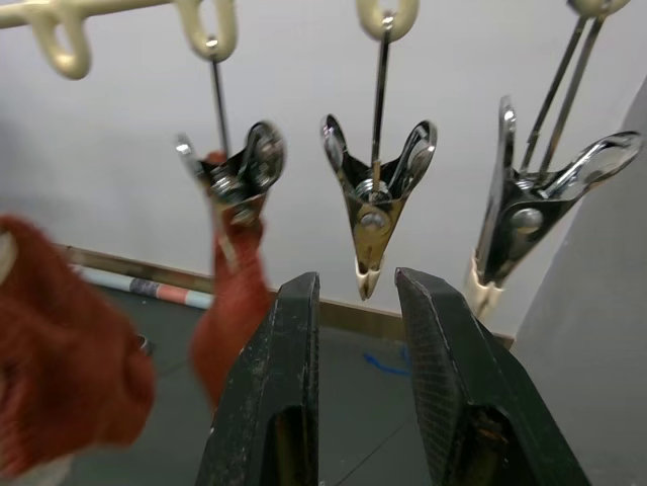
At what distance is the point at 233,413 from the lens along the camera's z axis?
62mm

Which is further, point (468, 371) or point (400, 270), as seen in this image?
point (400, 270)

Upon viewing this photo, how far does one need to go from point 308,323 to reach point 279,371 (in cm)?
1.2

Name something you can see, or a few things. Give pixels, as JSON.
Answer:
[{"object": "empty metal clip", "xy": [374, 191]}]

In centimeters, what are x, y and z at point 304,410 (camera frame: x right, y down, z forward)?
(-0.3, 2.7, 6.3)

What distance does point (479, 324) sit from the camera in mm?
76

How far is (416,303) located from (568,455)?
0.040m

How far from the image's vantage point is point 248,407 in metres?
0.062

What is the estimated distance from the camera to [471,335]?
73mm

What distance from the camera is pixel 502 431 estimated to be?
60mm

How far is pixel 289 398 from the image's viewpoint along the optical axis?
0.063m

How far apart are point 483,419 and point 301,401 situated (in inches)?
1.14

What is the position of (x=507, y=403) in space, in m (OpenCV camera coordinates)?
(0.029, 0.026, 0.061)

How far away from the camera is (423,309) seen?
0.083 meters

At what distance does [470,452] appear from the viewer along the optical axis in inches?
2.59
